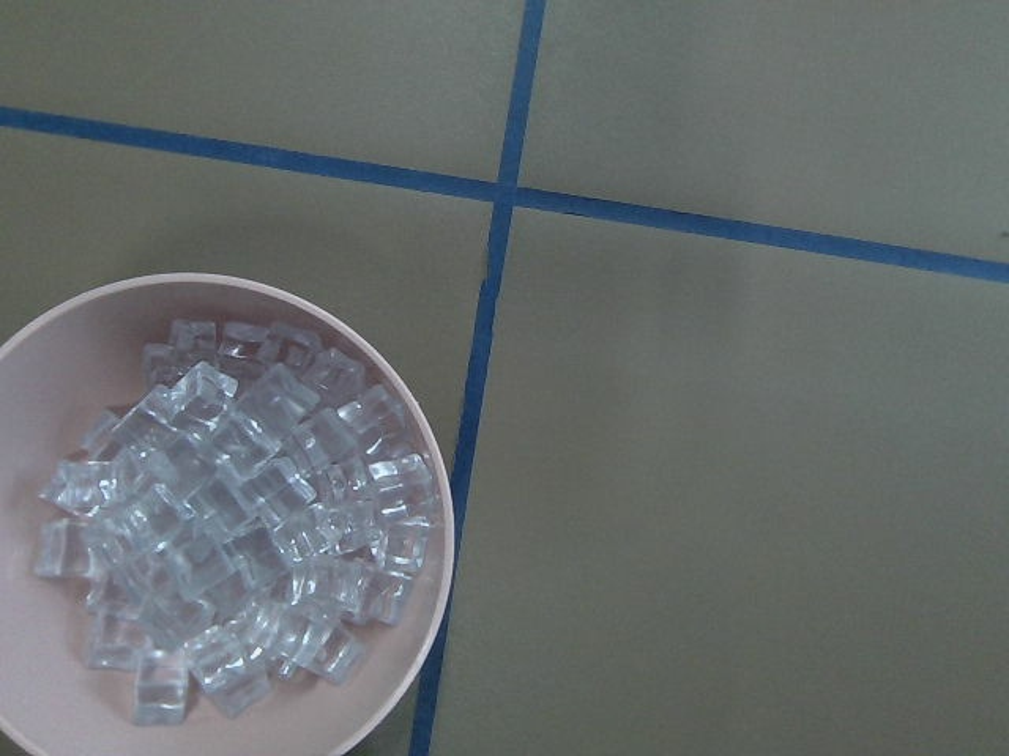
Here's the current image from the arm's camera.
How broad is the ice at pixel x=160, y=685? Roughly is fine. 2 centimetres
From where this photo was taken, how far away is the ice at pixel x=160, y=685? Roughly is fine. 32 centimetres
